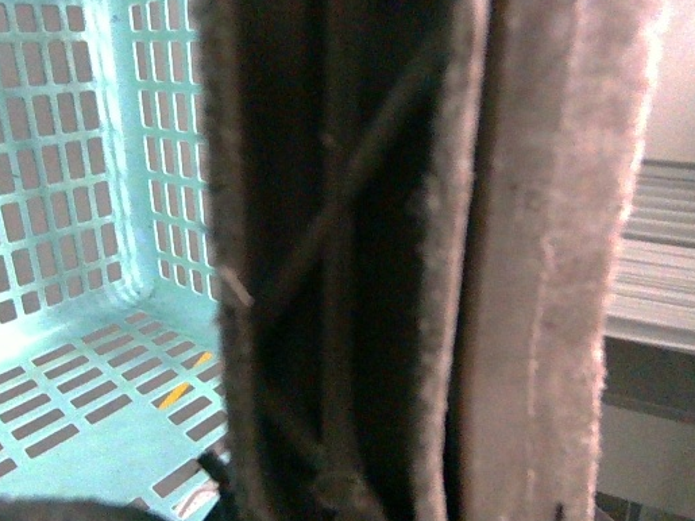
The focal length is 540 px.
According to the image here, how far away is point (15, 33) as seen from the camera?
255mm

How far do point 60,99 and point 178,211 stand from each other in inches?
3.46

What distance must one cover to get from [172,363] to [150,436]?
5.4cm

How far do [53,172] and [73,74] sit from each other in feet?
0.181

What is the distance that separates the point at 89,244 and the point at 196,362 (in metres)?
0.100

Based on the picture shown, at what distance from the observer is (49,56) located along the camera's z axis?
0.271m

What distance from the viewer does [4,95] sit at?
261 millimetres

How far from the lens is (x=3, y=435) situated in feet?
0.833

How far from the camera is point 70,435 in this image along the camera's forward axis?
256 millimetres

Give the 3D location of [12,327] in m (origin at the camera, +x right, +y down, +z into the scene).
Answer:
(-0.193, 0.039, 0.298)

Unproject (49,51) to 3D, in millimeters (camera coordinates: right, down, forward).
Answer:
(-157, -110, 270)

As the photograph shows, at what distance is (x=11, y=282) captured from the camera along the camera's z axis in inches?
11.49

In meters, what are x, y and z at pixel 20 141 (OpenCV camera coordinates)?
(-0.174, -0.063, 0.273)

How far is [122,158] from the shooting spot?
0.317 m

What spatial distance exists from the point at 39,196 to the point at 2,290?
5.7cm

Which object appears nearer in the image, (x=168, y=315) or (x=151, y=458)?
(x=151, y=458)

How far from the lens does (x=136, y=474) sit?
9.37 inches

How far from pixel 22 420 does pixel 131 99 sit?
0.598ft

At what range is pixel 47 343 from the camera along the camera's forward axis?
31.1 cm
